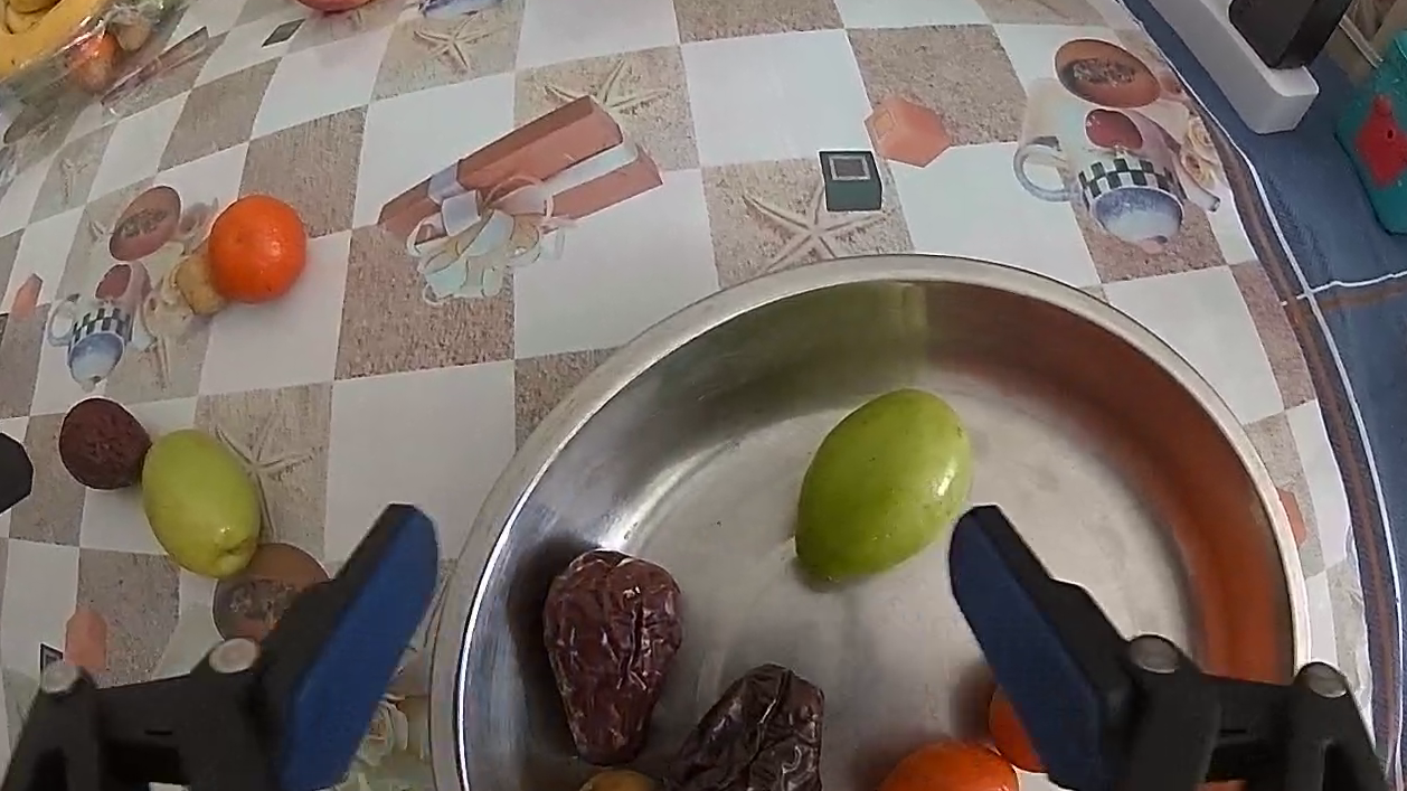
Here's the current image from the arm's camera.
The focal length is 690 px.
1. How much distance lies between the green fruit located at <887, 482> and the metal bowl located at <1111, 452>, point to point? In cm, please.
8.1 cm
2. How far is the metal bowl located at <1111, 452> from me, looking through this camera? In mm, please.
171 mm
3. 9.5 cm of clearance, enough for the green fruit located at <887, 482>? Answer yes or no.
yes
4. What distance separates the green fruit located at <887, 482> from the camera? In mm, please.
150 mm
